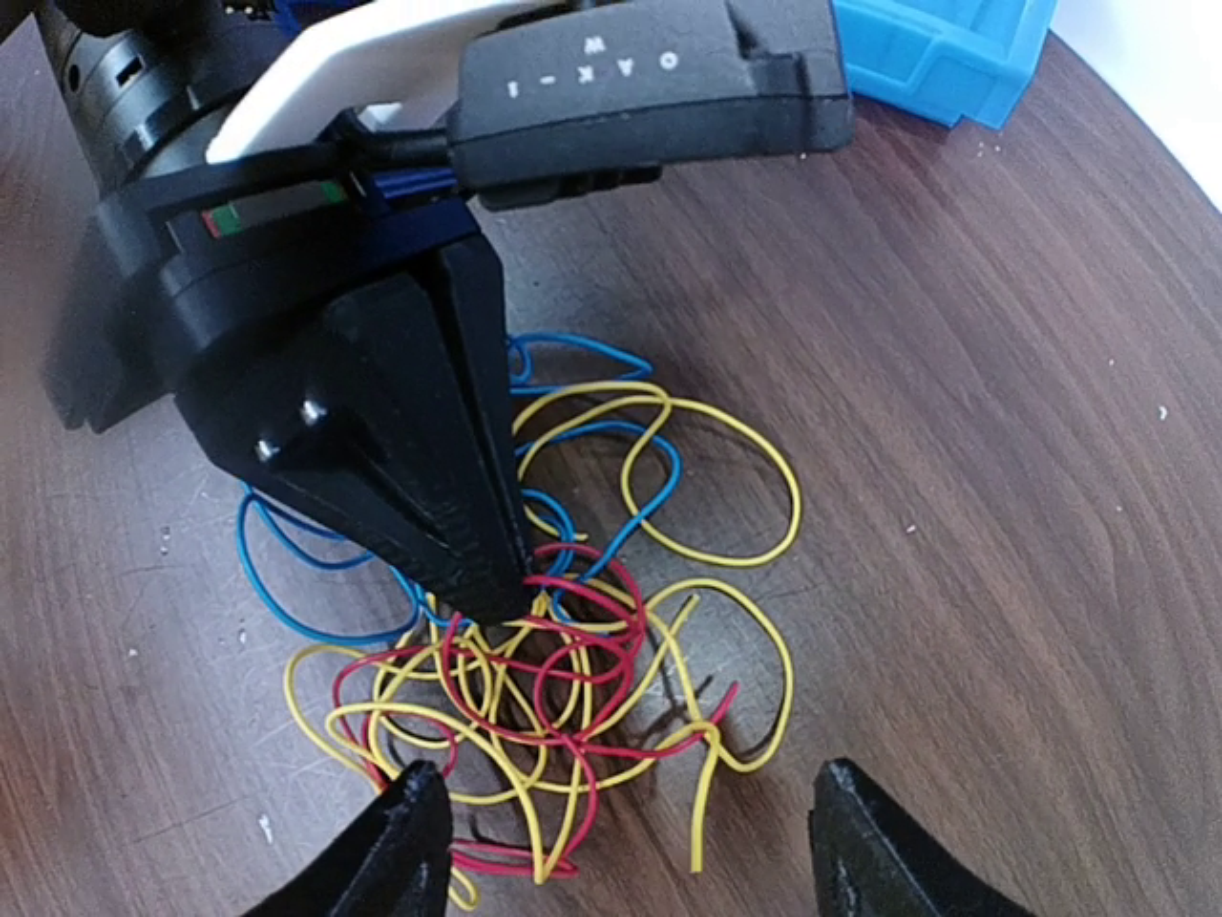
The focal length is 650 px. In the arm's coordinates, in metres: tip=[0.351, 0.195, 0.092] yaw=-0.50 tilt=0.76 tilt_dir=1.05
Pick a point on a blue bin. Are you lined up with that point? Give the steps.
Blue bin: pixel (948, 62)
Spot straight below the gripper: (626, 752)
Offset right in the image ≈ 0.125 m
Offset up in the image ≈ 0.224 m
Image right, in the arm's axes = (cos(yaw), sin(yaw)) = (cos(-0.50), sin(-0.50)) = (0.878, -0.479)
Image up, in the arm's axes = (-sin(yaw), cos(yaw)) = (0.479, 0.878)
Move = offset right · image right + offset up · image up = 0.125 · (0.878, -0.479) + 0.224 · (0.479, 0.878) = (0.217, 0.137) m
Goal = tip + move = (0.351, 0.195) + (0.217, 0.137) = (0.568, 0.332) m
Length of the move = √(0.217² + 0.137²) = 0.257 m
Lined up (within 0.02 m)? 0.257 ≥ 0.02, so no
